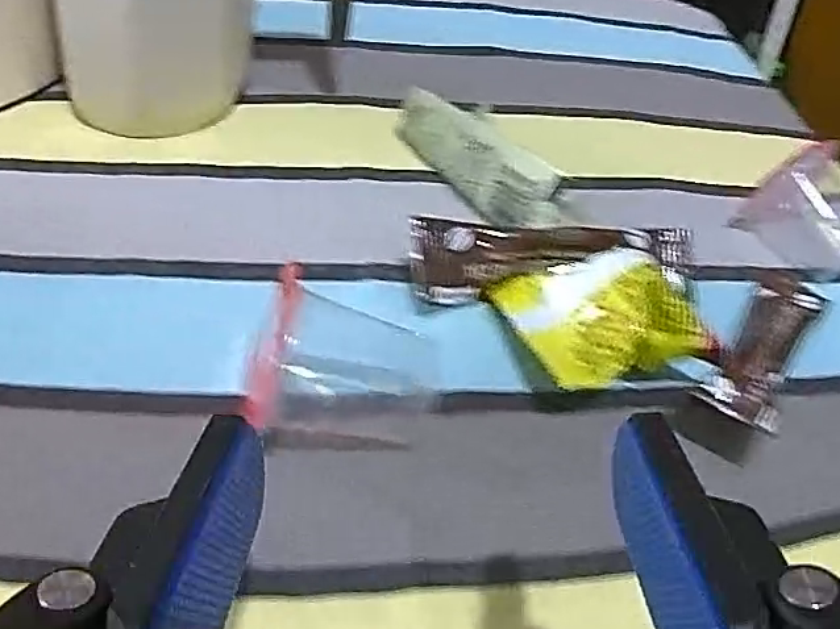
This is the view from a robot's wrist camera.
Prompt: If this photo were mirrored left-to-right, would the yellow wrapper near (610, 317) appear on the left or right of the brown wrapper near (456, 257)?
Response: left

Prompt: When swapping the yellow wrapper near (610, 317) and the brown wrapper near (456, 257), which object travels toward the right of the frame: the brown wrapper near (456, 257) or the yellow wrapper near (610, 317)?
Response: the brown wrapper

